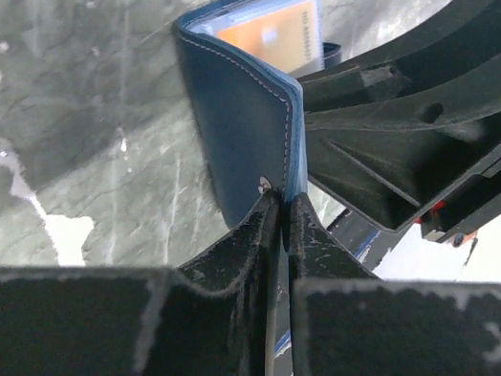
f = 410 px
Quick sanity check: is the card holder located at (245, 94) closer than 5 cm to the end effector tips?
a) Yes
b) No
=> a
